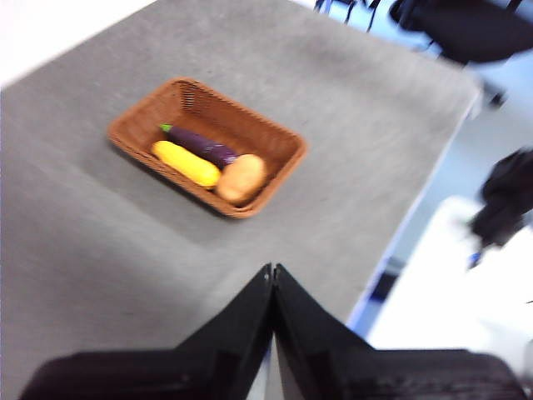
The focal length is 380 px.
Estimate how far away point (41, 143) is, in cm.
68.3
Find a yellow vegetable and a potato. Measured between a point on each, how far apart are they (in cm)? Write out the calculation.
Yellow vegetable: pixel (186, 163), depth ≈ 60.1 cm
Potato: pixel (242, 179), depth ≈ 57.9 cm
Difference in the image plane ≈ 9.5 cm
Depth difference = 60.1 - 57.9 = 2.2 cm
Distance = √(difference in the image plane² + depth difference²) = √(9.5² + 2.2²) = 9.8 cm
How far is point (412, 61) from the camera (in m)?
0.883
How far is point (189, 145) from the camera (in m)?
0.642
